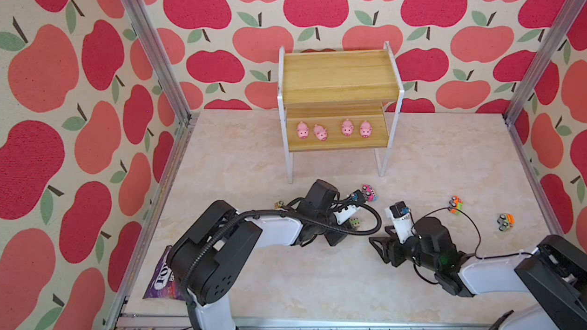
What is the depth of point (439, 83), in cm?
117.2
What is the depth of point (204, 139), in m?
1.178
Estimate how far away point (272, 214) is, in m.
0.631
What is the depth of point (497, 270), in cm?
57.1
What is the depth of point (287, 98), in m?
0.818
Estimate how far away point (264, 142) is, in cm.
115.2
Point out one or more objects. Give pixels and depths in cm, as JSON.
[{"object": "pink toy pig front", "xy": [365, 128], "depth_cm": 95.0}, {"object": "pink toy pig", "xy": [302, 131], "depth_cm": 94.3}, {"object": "pink toy pig", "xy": [320, 133], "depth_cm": 93.6}, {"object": "wooden two-tier shelf white frame", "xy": [330, 100], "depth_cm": 80.2}]
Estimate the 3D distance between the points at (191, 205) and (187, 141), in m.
0.278
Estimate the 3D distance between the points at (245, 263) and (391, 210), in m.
0.407
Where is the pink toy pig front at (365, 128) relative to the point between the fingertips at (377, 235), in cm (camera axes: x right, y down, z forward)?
-2.8, -28.6, 4.3
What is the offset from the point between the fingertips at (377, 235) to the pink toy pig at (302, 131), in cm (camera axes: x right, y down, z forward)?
-20.2, -27.9, 3.6
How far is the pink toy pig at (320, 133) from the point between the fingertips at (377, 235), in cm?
31.3
